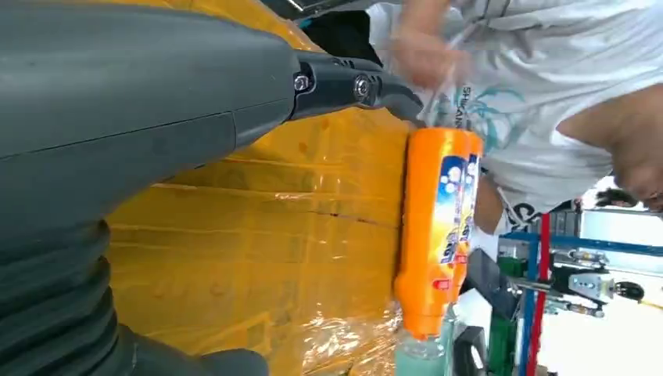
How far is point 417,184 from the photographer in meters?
0.422

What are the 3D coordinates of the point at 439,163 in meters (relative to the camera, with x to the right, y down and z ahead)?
(0.128, -0.033, 0.418)

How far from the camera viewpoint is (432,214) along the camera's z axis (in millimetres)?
414

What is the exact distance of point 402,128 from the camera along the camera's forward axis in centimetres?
42.8

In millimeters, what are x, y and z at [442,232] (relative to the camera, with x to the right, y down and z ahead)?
(130, 53, 414)

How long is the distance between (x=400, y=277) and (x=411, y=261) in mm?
28

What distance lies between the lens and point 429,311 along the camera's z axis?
414 mm

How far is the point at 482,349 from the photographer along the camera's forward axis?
2.715 feet

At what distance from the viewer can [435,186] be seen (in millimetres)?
416

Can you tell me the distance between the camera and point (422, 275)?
414 millimetres

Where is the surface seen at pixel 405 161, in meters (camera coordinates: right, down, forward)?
(0.091, -0.037, 0.445)

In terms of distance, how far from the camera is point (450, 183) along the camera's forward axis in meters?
0.420

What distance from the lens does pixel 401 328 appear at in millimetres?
460
